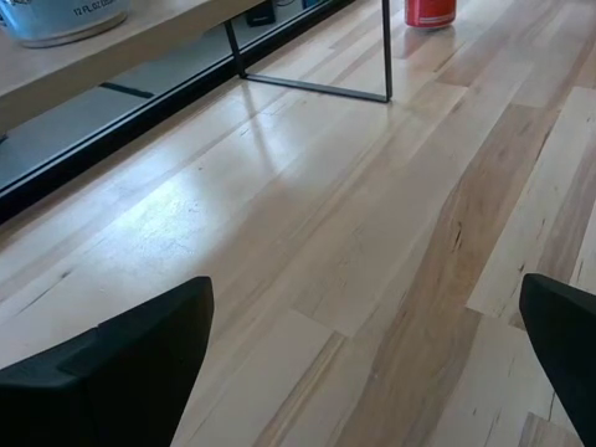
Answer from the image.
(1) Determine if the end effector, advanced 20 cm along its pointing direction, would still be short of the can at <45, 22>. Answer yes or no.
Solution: No.
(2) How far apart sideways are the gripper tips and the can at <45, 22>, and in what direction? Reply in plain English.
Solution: The left/right gap between the gripper fingers and the can at <45, 22> measures 13.3 cm to the left.
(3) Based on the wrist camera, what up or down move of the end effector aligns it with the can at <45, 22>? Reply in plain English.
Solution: Measured in the wrist cam image, the can at <45, 22>'s vertical distance from the end effector's aim line is 7.9 cm up.
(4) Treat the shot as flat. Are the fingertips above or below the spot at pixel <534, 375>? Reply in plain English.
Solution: In the shot, the fingertips are above the spot at pixel <534, 375>.
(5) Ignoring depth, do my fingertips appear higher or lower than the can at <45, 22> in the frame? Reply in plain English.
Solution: The fingertips are lower in the frame.
